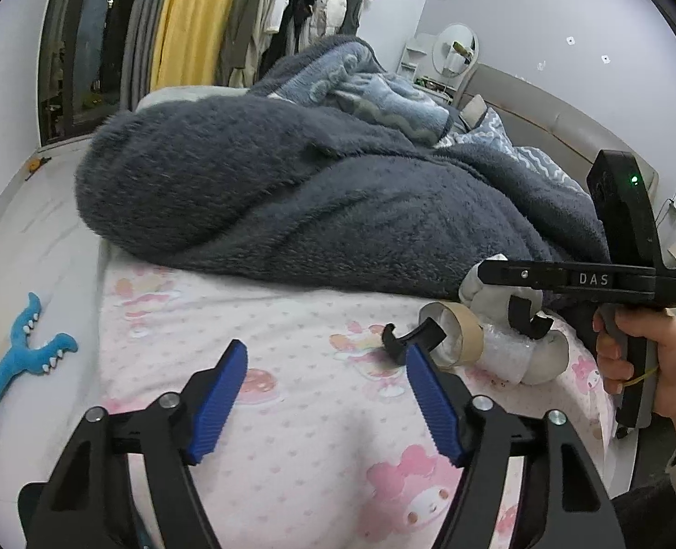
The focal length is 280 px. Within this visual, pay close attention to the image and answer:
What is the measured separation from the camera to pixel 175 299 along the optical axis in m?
0.166

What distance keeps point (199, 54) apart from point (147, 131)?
5.722ft

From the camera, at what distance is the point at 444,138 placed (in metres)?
0.473

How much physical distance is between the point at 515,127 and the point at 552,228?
5.227 ft

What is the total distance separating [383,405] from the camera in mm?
152

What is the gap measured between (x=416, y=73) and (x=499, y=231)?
2412mm

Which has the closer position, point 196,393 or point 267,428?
point 196,393

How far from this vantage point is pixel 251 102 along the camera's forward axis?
6.73 inches

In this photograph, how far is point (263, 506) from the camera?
0.312 ft

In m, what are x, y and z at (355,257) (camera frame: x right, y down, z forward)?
(0.013, -0.012, 0.204)

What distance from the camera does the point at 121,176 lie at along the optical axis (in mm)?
133

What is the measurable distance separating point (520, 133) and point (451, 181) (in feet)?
5.413

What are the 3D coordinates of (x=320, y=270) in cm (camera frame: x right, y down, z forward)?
(-1.2, -0.3, 20.2)

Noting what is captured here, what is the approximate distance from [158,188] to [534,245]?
0.365 meters

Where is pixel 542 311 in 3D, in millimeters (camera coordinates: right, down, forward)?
(263, 47, 293)

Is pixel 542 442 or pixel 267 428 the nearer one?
pixel 542 442

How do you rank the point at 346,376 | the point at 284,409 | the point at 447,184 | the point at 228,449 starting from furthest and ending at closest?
the point at 447,184 → the point at 346,376 → the point at 284,409 → the point at 228,449

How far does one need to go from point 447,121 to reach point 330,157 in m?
0.363

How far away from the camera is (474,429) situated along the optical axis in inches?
2.65

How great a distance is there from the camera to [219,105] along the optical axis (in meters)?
0.156

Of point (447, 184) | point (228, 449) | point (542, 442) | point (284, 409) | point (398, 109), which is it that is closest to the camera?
point (542, 442)

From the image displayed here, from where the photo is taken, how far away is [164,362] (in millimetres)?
136
